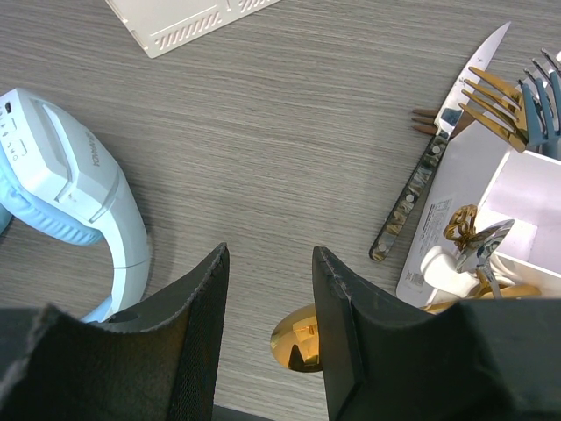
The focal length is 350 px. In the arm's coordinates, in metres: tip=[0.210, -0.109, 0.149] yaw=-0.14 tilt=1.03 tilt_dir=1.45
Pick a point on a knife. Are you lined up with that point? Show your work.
Knife: pixel (449, 114)
Spot straight below the gripper: (282, 259)
Offset right in the picture ≈ 0.142 m
Offset up in the picture ≈ 0.119 m
Picture right, in the arm's axes = (cos(yaw), sin(yaw)) = (cos(-0.14), sin(-0.14)) = (0.990, -0.140)
Picture up, in the arm's axes = (-sin(yaw), cos(yaw)) = (0.140, 0.990)
Move = offset right × picture right + offset up × picture up = 0.142 × (0.990, -0.140) + 0.119 × (0.140, 0.990) = (0.157, 0.098) m
New position = tip + move = (0.210, -0.109) + (0.157, 0.098) = (0.367, -0.011) m
Length of the move = √(0.157² + 0.098²) = 0.185 m
Lined up (within 0.02 m)? 0.185 ≥ 0.02, so no
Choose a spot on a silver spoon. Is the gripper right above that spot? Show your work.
Silver spoon: pixel (474, 258)
Spot straight below the gripper: (282, 259)
Offset right in the picture ≈ 0.095 m
Offset up in the picture ≈ -0.002 m
Picture right, in the arm's axes = (cos(yaw), sin(yaw)) = (cos(-0.14), sin(-0.14)) = (0.990, -0.140)
Picture up, in the arm's axes = (-sin(yaw), cos(yaw)) = (0.140, 0.990)
Move = offset right × picture right + offset up × picture up = 0.095 × (0.990, -0.140) + (-0.002) × (0.140, 0.990) = (0.094, -0.015) m
New position = tip + move = (0.210, -0.109) + (0.094, -0.015) = (0.304, -0.124) m
Length of the move = √(0.094² + (-0.015)²) = 0.095 m
Lined up (within 0.02 m)? 0.095 ≥ 0.02, so no
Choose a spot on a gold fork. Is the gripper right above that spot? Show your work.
Gold fork: pixel (507, 107)
Spot straight below the gripper: (282, 259)
Offset right in the picture ≈ 0.106 m
Offset up in the picture ≈ 0.064 m
Picture right, in the arm's axes = (cos(yaw), sin(yaw)) = (cos(-0.14), sin(-0.14)) = (0.990, -0.140)
Picture up, in the arm's axes = (-sin(yaw), cos(yaw)) = (0.140, 0.990)
Move = offset right × picture right + offset up × picture up = 0.106 × (0.990, -0.140) + 0.064 × (0.140, 0.990) = (0.114, 0.049) m
New position = tip + move = (0.210, -0.109) + (0.114, 0.049) = (0.324, -0.060) m
Length of the move = √(0.114² + 0.049²) = 0.124 m
Lined up (within 0.02 m)? 0.124 ≥ 0.02, so no
